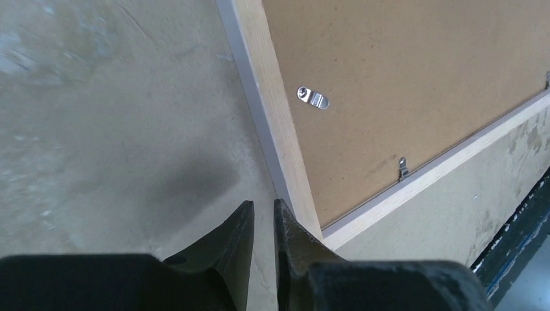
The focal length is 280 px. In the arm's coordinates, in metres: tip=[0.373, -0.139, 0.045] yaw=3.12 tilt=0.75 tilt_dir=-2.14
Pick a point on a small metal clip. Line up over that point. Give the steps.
Small metal clip: pixel (312, 97)
Going straight down, the gripper lands at: (246, 189)
Error right in the picture ≈ 0.038 m
Error up in the picture ≈ 0.057 m
Picture right, in the arm's axes = (cos(yaw), sin(yaw)) = (cos(3.12), sin(3.12)) = (-1.000, 0.022)
Picture up, in the arm's axes = (-sin(yaw), cos(yaw)) = (-0.022, -1.000)
Move = error right × picture right + error up × picture up = 0.038 × (-1.000, 0.022) + 0.057 × (-0.022, -1.000) = (-0.039, -0.056) m
Target = tip + move = (0.373, -0.139) + (-0.039, -0.056) = (0.334, -0.195) m
Distance to move = √((-0.039)² + (-0.056)²) = 0.068 m
Lined up to begin with (within 0.02 m)? 0.068 ≥ 0.02, so no
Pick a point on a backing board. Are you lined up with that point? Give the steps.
Backing board: pixel (423, 66)
Going straight down, the gripper lands at: (246, 189)
Error right in the picture ≈ 0.137 m
Error up in the picture ≈ 0.081 m
Picture right, in the arm's axes = (cos(yaw), sin(yaw)) = (cos(3.12), sin(3.12)) = (-1.000, 0.022)
Picture up, in the arm's axes = (-sin(yaw), cos(yaw)) = (-0.022, -1.000)
Move = error right × picture right + error up × picture up = 0.137 × (-1.000, 0.022) + 0.081 × (-0.022, -1.000) = (-0.139, -0.078) m
Target = tip + move = (0.373, -0.139) + (-0.139, -0.078) = (0.234, -0.217) m
Distance to move = √((-0.139)² + (-0.078)²) = 0.159 m
Lined up (within 0.02 m)? 0.159 ≥ 0.02, so no
